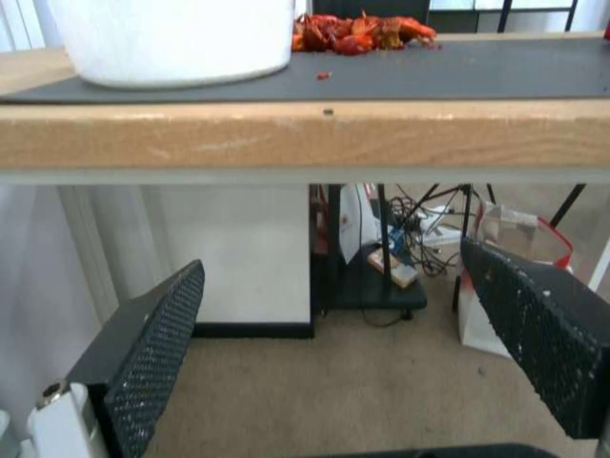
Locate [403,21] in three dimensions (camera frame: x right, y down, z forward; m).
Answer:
(0.139, -0.219, 0.429)

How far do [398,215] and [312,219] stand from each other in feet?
1.899

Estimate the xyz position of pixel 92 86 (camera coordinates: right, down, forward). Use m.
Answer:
(-0.163, -0.083, 0.236)

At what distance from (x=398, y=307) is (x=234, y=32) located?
1.053m

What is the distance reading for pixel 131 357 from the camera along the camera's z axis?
7.5cm

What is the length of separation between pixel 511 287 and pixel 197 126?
6.15 inches

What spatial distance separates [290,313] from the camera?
108.3 centimetres

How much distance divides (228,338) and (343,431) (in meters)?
0.472

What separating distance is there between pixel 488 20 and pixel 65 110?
2978 mm

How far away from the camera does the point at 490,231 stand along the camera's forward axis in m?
1.048

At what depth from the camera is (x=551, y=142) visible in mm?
168

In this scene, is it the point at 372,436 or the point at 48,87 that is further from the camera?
the point at 372,436

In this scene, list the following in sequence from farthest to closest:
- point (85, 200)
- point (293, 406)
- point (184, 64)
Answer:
1. point (293, 406)
2. point (85, 200)
3. point (184, 64)

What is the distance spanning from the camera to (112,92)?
0.721 feet

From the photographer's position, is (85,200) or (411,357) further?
(411,357)

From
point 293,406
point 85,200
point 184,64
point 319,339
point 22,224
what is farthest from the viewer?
point 319,339

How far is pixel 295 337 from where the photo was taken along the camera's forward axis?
3.653 feet

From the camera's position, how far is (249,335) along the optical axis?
1.112m

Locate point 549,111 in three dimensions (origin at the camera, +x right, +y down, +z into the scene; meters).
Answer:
(0.136, -0.050, 0.170)

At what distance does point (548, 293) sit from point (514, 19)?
3.156 m

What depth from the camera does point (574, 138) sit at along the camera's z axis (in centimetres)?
16.7

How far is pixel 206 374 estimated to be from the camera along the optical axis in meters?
1.017

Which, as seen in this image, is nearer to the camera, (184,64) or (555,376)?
(555,376)
